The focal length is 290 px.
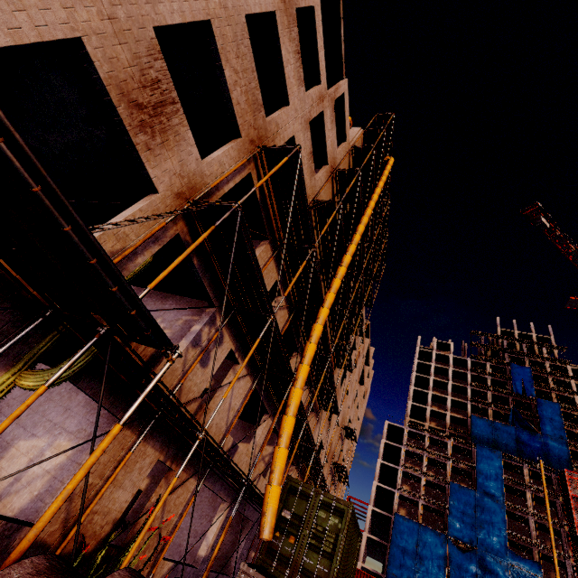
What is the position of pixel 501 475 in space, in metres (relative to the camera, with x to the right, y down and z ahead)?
(36.98, 32.43, 50.25)

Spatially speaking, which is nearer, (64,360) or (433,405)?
(64,360)

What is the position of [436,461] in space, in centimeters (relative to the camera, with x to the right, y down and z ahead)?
(2730, 3198, 5344)

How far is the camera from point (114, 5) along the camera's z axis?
18.0 feet

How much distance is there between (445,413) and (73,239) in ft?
256

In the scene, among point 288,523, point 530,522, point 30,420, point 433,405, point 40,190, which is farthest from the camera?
point 433,405

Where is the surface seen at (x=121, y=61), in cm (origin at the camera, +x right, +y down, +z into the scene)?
(-333, -452, 575)

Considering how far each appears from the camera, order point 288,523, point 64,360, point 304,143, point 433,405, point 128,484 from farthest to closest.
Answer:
point 433,405 > point 304,143 > point 288,523 > point 128,484 > point 64,360

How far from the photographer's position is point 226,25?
8141mm

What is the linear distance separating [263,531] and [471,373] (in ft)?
259

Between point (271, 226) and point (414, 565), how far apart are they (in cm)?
5864

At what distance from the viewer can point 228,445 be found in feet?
38.1

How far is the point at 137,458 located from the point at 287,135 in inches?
493

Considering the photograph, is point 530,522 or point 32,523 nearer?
point 32,523

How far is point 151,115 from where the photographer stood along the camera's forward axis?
6.50 meters

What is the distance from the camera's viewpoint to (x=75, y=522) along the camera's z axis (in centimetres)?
631

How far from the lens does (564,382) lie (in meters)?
66.0

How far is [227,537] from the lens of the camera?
15023 mm

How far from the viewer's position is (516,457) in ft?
170

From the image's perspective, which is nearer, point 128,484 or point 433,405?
point 128,484

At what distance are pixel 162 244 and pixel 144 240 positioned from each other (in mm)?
781

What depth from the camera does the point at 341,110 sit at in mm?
18562

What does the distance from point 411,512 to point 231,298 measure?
212 ft
